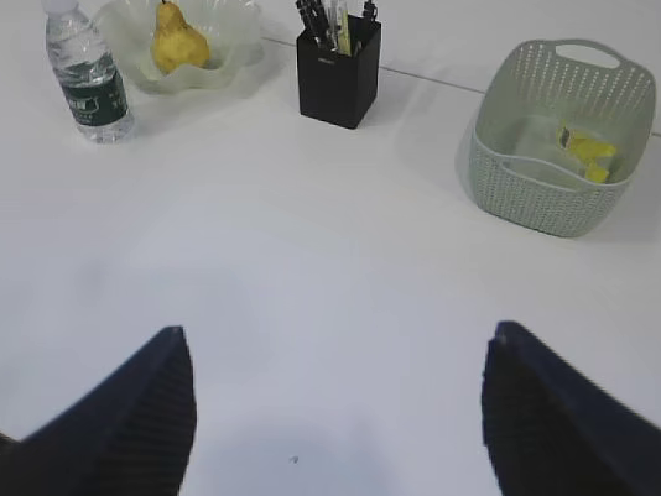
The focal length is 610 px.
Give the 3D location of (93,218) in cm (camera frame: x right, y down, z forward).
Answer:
(-24.1, -3.1, 62.5)

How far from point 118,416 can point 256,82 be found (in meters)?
0.717

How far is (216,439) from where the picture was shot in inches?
19.00

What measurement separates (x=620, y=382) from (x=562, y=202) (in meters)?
0.160

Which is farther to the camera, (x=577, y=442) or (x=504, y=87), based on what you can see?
(x=504, y=87)

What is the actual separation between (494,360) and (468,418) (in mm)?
399

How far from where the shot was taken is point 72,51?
0.602 metres

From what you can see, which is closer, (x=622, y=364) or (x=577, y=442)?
(x=577, y=442)

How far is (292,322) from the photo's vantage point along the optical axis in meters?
0.545

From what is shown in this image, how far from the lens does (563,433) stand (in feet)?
0.279

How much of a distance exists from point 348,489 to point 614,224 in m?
0.368

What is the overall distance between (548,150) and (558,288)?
0.606ft

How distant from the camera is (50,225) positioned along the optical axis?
621mm

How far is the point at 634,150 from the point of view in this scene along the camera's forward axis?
1.924 ft

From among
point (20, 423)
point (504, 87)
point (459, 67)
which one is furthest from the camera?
point (459, 67)

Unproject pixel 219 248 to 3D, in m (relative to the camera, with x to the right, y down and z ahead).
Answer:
(-0.108, 0.000, 0.597)

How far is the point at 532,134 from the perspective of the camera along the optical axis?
2.249ft

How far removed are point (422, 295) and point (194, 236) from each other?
0.231 meters

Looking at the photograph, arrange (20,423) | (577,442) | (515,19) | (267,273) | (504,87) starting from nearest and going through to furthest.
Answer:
1. (577,442)
2. (20,423)
3. (267,273)
4. (504,87)
5. (515,19)

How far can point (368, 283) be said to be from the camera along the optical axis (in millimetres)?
568

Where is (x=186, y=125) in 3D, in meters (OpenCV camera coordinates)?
(-0.170, -0.144, 0.712)

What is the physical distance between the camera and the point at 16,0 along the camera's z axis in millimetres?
889

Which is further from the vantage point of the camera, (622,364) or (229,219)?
(229,219)
